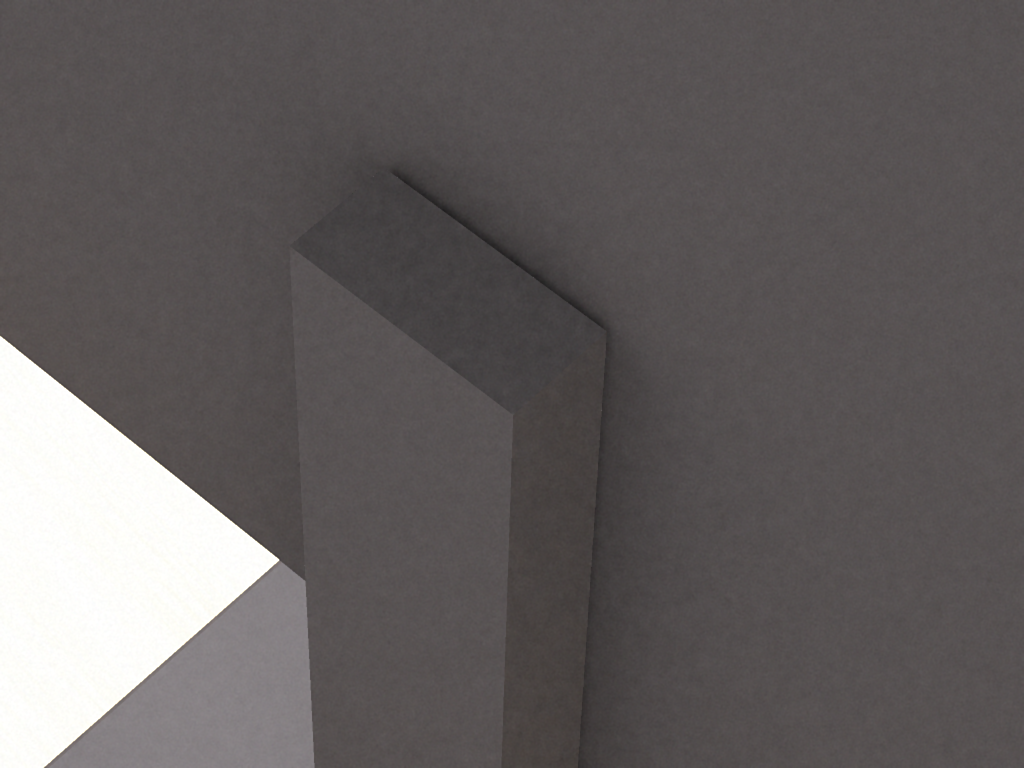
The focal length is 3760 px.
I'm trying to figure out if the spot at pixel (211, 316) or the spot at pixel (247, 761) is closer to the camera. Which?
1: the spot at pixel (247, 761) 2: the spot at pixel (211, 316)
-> 2: the spot at pixel (211, 316)
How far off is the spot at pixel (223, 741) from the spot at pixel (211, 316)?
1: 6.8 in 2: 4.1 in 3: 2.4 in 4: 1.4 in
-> 1: 6.8 in
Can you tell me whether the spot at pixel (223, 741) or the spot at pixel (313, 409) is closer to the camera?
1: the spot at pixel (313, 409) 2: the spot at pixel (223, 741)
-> 1: the spot at pixel (313, 409)
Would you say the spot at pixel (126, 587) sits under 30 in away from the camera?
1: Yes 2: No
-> 2: No
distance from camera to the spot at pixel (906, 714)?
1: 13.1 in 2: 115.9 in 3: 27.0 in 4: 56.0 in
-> 3: 27.0 in
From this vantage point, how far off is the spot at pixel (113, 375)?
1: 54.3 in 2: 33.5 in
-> 2: 33.5 in
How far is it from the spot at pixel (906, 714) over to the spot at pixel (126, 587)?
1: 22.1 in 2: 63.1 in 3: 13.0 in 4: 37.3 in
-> 3: 13.0 in
